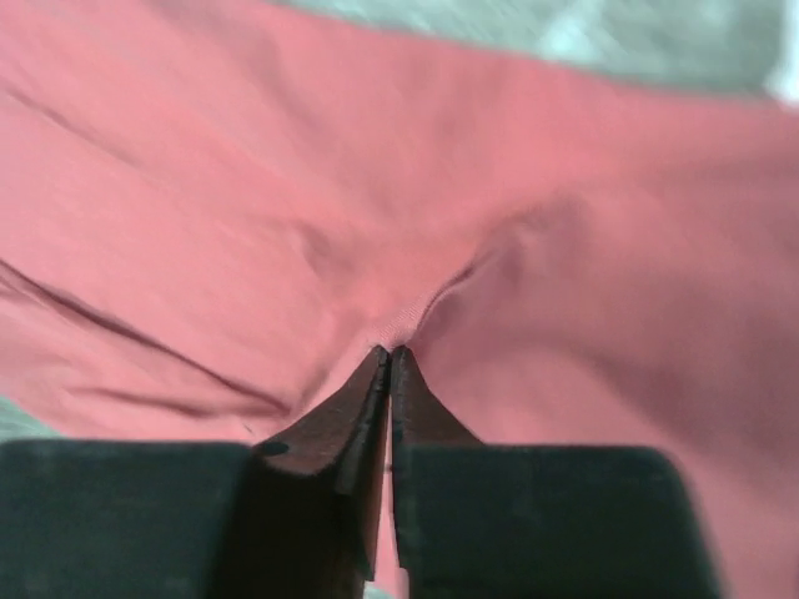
depth to the red cloth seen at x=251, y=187 (cm) = 22.1
the red cloth left or right of hand = left
